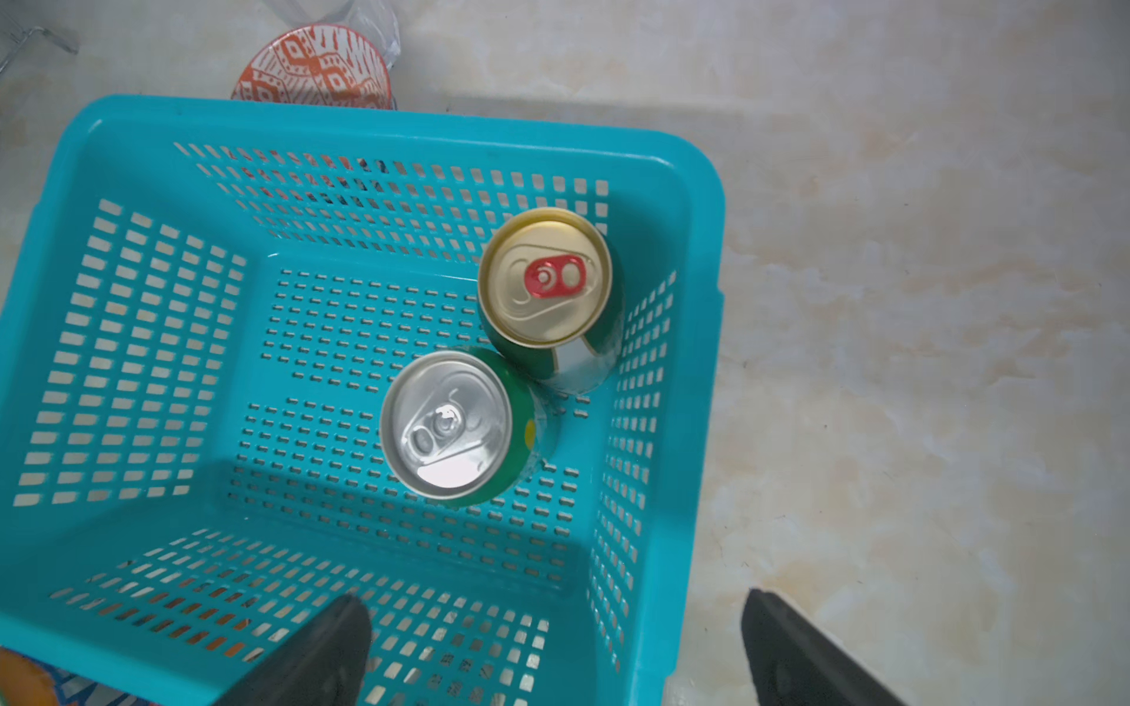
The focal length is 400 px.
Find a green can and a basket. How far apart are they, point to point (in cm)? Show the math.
Green can: pixel (468, 422), depth ≈ 15.4 cm
Basket: pixel (249, 258), depth ≈ 29.2 cm
Gap across the image ≈ 21.7 cm
Depth gap = 29.2 − 15.4 = 13.8 cm
Total distance = √(gap across the image² + depth gap²) = √(21.7² + 13.8²) = 25.7 cm
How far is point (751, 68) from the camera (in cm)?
27.5
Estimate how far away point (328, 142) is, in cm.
20.5
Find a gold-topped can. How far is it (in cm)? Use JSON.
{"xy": [551, 277], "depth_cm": 15.7}
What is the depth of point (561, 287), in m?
0.15
